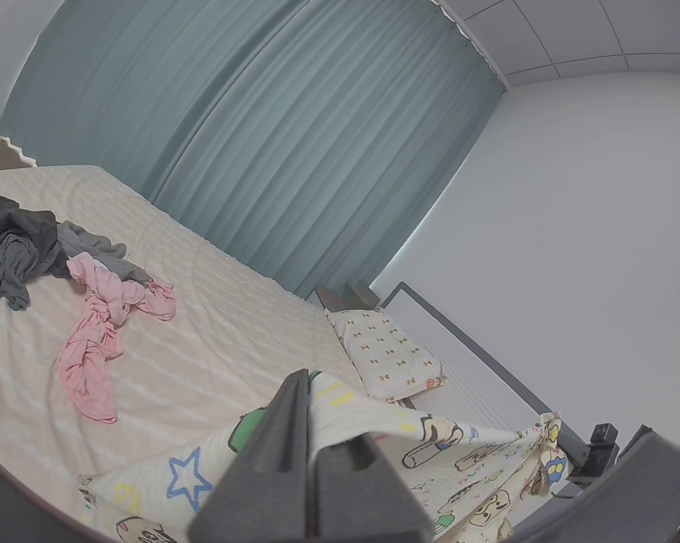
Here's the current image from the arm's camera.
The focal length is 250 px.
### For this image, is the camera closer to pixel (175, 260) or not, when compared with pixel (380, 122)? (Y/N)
Y.

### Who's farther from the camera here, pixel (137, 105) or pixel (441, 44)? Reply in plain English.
Measured from the camera, the farther of pixel (137, 105) and pixel (441, 44) is pixel (441, 44).

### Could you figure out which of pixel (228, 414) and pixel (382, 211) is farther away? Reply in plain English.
Looking at pixel (228, 414) and pixel (382, 211), the one further back is pixel (382, 211).

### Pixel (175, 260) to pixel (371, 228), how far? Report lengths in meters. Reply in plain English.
Pixel (175, 260) and pixel (371, 228) sit about 1.34 m from each other.

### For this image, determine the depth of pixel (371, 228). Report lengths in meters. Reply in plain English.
From the lens, pixel (371, 228) is about 1.80 m away.

